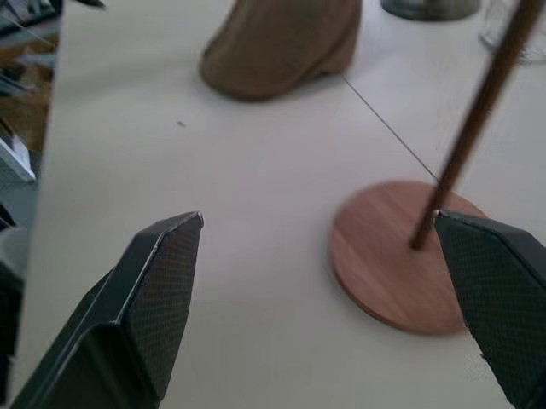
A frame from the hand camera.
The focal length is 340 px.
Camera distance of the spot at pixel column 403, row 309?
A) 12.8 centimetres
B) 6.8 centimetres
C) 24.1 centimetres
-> C
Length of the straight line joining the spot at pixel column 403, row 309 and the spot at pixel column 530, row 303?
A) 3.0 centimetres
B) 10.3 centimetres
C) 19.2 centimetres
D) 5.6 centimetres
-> C
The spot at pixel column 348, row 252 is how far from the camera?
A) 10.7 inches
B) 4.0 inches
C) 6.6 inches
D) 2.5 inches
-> A
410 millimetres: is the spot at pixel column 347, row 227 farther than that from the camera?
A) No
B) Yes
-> A
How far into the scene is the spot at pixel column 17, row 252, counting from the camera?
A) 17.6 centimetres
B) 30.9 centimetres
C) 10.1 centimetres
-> B
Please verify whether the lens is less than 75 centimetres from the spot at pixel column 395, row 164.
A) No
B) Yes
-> B
